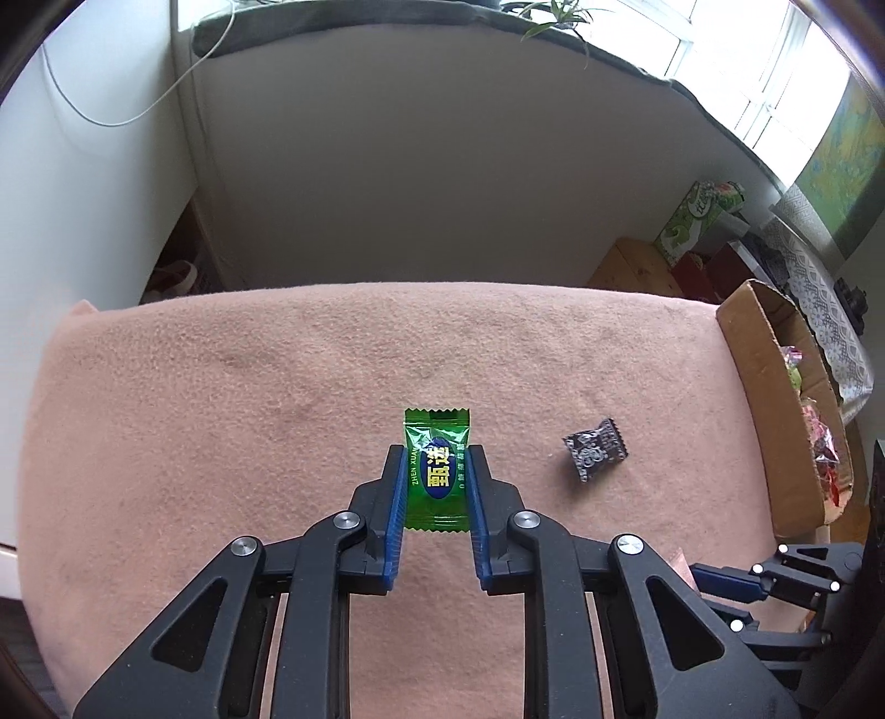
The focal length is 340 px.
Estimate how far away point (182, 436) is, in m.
0.146
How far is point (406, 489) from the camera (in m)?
0.111
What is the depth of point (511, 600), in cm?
13.7
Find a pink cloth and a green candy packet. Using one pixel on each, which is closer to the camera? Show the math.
Pink cloth: at (188, 425), depth ≈ 15.0 cm
Green candy packet: at (435, 433), depth ≈ 12.3 cm
Comparison: 12.3 < 15.0
Answer: green candy packet
